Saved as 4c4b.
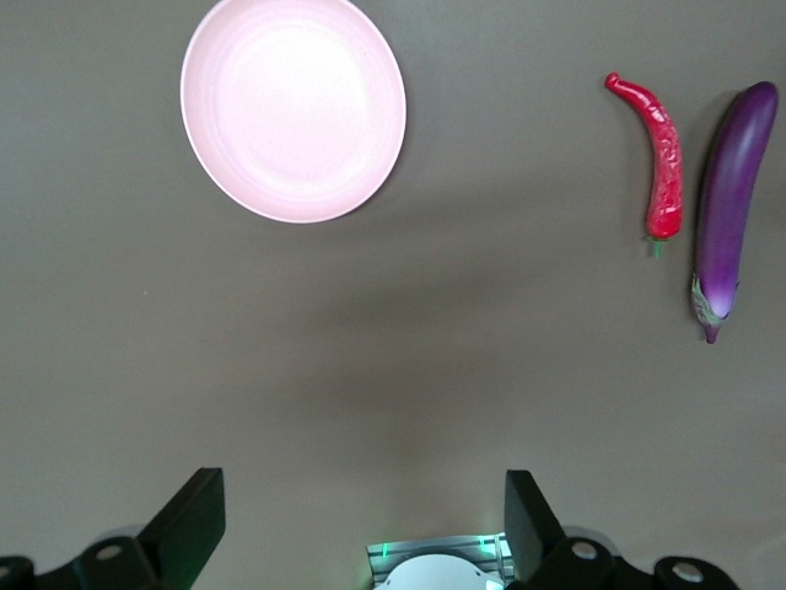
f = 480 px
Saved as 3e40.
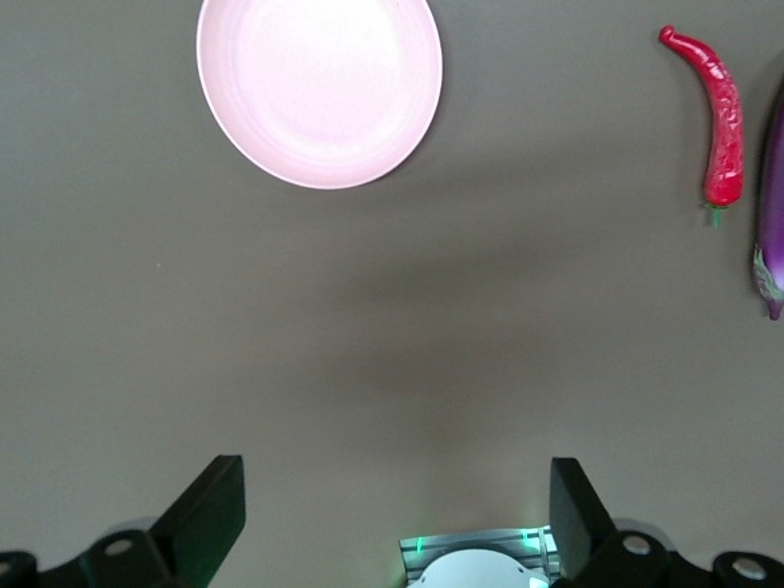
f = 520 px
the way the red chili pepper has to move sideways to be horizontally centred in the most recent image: left.
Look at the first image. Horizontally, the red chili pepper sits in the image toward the right.
